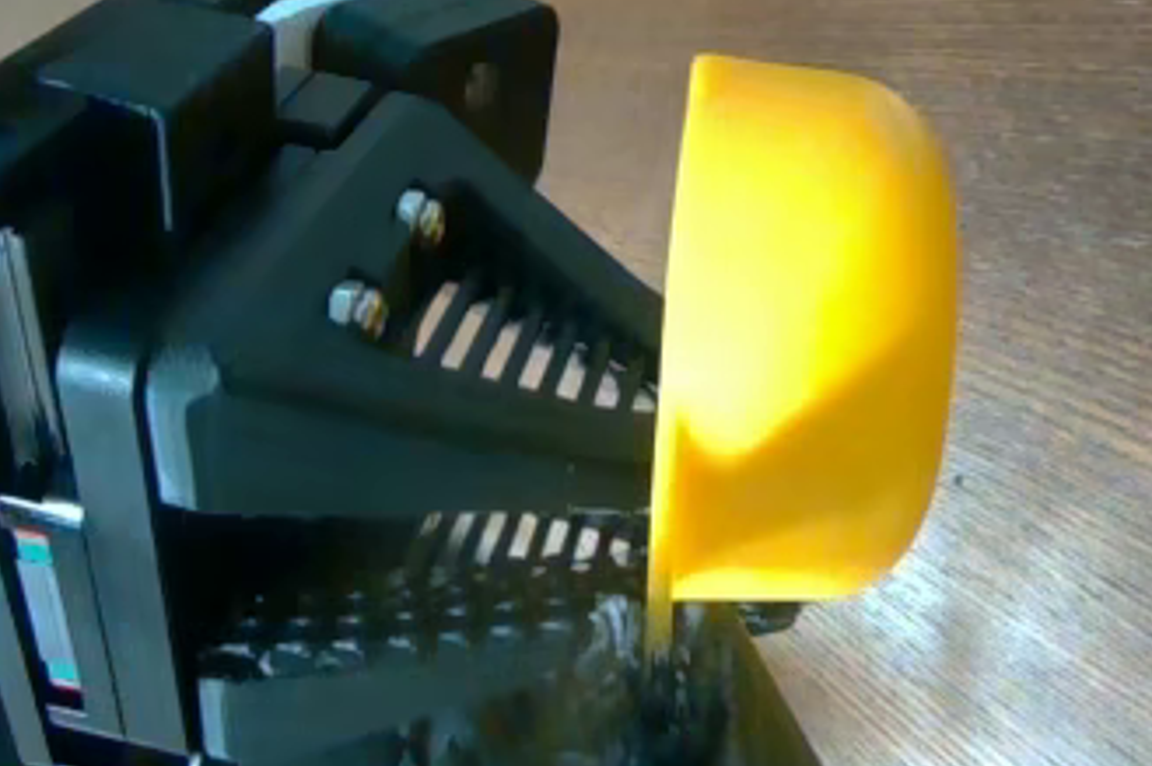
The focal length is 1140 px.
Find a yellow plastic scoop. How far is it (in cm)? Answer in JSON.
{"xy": [810, 257], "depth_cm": 9.5}
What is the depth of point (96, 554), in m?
0.124
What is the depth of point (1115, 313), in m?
0.208
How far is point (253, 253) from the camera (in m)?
0.121
